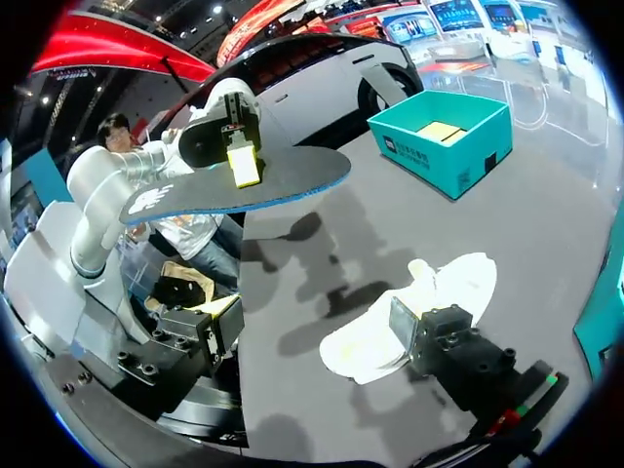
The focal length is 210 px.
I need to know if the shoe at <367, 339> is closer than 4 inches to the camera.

No

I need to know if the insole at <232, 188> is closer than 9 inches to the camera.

Yes

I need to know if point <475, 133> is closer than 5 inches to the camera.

No

